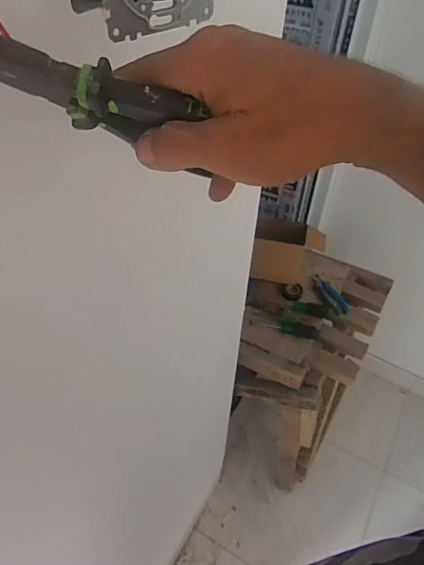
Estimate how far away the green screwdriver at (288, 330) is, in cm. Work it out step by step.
Edges: (265, 323), (318, 337)
True size parallel to the image plane ≈ 14.6 cm
Apparent size = √((318 - 265)² + (337 - 323)²) = 55 px
Focal length ≈ 440 px
Depth = focal length × true size / apparent size = 440 × 14.6 / 55 = 116.8 cm
